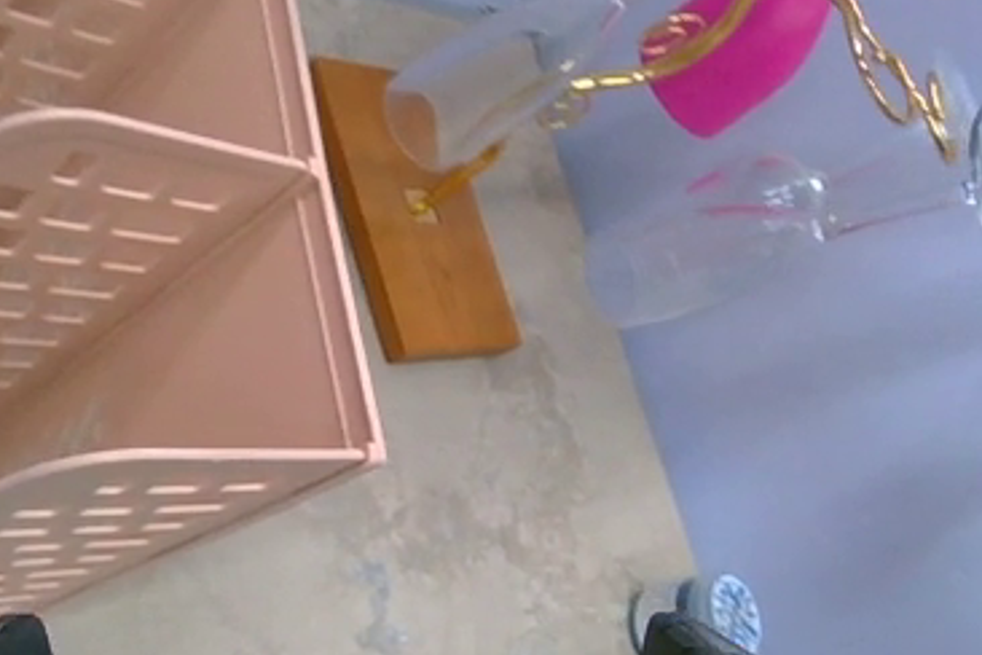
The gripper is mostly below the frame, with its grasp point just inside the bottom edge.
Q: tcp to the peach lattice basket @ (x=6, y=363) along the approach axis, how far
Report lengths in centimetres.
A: 19 centimetres
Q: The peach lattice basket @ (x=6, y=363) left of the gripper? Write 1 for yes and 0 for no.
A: 1
